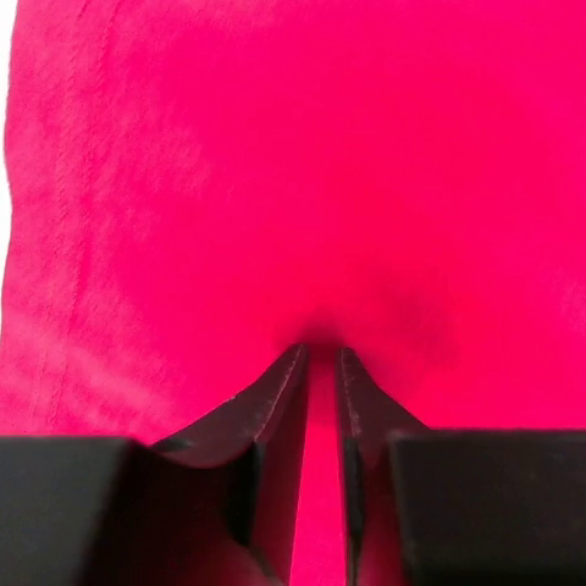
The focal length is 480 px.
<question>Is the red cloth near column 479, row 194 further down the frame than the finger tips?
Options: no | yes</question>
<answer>no</answer>
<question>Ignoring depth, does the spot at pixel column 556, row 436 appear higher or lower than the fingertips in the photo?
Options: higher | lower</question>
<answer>lower</answer>
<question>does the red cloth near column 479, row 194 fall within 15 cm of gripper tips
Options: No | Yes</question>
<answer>Yes</answer>
